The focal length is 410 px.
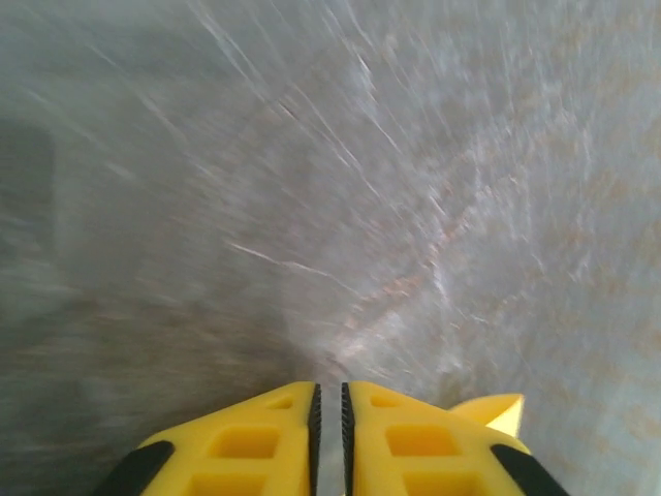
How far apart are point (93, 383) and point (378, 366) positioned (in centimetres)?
7.2

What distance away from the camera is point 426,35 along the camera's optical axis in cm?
11.3

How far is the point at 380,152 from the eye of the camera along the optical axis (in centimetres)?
10.5

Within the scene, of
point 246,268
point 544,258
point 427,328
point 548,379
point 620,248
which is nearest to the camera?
point 246,268

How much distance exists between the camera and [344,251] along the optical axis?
0.328 feet

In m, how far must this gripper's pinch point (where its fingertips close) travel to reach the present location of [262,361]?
0.019

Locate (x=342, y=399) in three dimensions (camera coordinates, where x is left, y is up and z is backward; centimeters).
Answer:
(-0.4, -3.7, -9.9)

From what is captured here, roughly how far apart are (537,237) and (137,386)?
0.565 feet

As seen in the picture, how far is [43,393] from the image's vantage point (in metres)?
0.060

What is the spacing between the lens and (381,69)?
102 mm

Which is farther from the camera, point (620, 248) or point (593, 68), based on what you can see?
point (620, 248)

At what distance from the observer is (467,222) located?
0.138 meters

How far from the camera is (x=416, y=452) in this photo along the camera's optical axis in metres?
0.072

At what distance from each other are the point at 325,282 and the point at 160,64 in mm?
56

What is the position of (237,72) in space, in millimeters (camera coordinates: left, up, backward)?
(17, 33, -76)

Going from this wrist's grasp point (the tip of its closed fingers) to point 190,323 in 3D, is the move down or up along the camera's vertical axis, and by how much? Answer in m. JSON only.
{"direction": "up", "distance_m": 0.021}

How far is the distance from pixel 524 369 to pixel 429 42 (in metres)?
0.150

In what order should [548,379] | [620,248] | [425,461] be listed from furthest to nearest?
[620,248], [548,379], [425,461]

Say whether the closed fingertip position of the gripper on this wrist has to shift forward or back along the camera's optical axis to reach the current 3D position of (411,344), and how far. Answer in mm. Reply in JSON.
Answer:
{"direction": "forward", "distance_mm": 30}

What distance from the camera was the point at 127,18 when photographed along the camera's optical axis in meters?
0.063

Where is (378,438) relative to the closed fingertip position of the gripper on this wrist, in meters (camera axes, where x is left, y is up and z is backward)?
(-0.007, 0.004, 0.028)

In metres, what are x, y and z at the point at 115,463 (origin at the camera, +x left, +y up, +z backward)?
(0.036, -0.036, -0.068)

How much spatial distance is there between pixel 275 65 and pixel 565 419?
0.261 meters

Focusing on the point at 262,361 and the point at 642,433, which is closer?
the point at 262,361

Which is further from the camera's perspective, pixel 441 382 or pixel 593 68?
pixel 593 68

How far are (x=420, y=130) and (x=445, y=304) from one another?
5.7 centimetres

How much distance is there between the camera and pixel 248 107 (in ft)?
0.257
